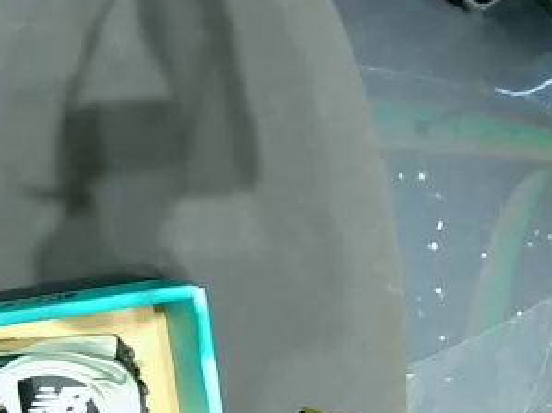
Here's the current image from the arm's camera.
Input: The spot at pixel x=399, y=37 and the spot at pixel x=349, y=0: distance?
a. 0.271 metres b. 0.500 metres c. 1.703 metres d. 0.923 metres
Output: a
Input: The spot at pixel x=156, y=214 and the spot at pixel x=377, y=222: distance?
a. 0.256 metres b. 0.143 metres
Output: a
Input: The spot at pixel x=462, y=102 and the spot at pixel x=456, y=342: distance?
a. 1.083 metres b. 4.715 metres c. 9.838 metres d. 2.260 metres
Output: a
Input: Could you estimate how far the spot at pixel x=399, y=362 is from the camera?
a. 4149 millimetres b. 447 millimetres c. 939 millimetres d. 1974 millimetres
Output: b
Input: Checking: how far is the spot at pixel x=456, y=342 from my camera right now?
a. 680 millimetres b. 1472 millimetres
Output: b
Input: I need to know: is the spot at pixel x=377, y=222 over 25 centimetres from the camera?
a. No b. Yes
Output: b
